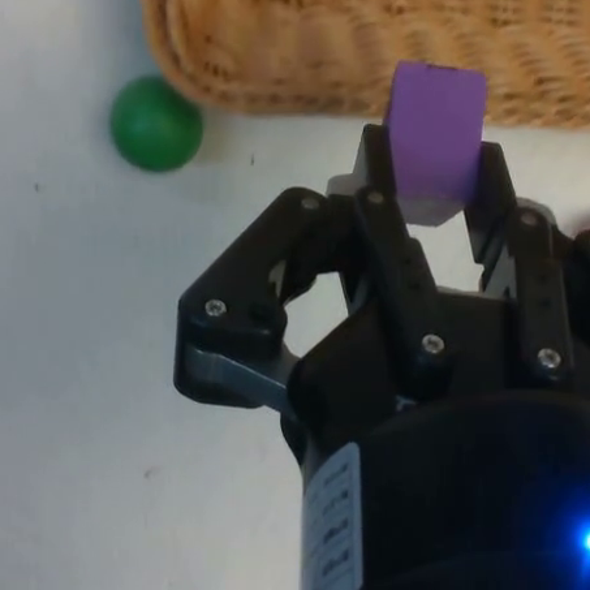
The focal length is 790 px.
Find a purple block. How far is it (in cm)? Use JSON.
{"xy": [436, 102], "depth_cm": 22.1}
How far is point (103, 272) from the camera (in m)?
0.444
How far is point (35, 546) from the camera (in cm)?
57.8
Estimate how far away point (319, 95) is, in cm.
32.4
